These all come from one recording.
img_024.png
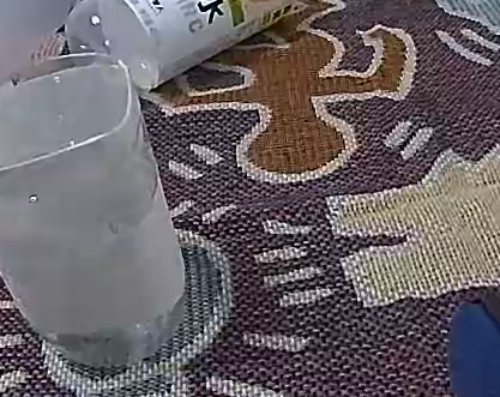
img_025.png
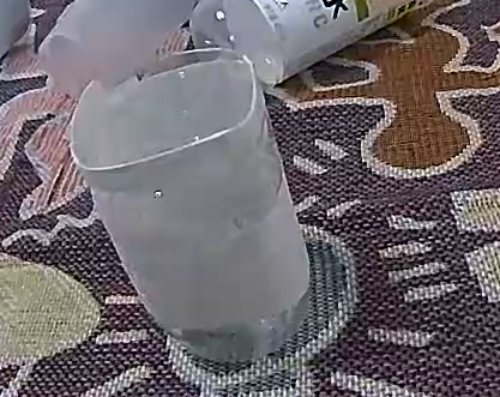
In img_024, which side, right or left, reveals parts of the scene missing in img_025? Right
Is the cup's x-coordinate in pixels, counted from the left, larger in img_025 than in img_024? Yes
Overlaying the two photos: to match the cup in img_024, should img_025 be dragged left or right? Left
